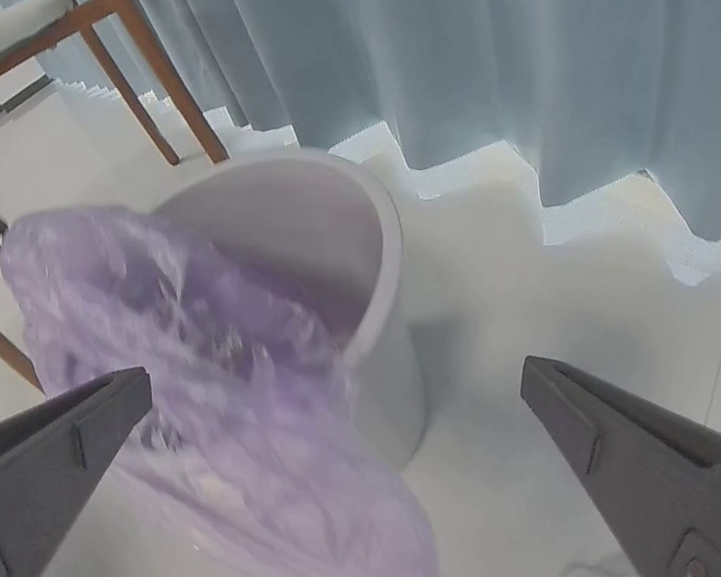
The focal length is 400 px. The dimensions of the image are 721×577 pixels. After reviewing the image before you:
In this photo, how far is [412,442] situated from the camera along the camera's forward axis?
0.357 meters

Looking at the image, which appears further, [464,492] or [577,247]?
[577,247]

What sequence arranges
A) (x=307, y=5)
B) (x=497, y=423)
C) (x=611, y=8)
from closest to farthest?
1. (x=611, y=8)
2. (x=497, y=423)
3. (x=307, y=5)

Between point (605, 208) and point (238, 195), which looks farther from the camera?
point (605, 208)

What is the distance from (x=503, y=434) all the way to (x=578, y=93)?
30.8cm

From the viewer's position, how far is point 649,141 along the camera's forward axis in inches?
14.17

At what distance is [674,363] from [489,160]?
0.349 m

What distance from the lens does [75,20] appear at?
0.360 meters

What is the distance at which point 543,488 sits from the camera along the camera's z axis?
1.037 feet

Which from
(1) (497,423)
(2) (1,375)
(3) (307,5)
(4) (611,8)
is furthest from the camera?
(2) (1,375)

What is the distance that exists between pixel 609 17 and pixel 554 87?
0.081 m

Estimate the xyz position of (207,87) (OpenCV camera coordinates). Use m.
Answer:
(-0.323, -0.406, 0.740)

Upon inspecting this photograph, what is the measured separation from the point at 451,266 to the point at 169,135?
816mm

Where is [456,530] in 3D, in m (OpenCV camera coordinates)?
(0.077, 0.199, 0.320)

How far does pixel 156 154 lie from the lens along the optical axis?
34.77 inches

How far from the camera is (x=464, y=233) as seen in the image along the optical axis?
0.493m

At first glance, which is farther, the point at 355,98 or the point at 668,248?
the point at 355,98

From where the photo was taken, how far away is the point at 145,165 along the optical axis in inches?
33.97

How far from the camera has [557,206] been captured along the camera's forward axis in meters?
0.440

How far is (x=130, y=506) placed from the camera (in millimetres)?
401

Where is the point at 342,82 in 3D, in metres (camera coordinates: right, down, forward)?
(-0.026, -0.307, 0.557)

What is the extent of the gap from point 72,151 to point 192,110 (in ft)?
3.178

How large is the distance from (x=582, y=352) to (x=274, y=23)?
21.02 inches
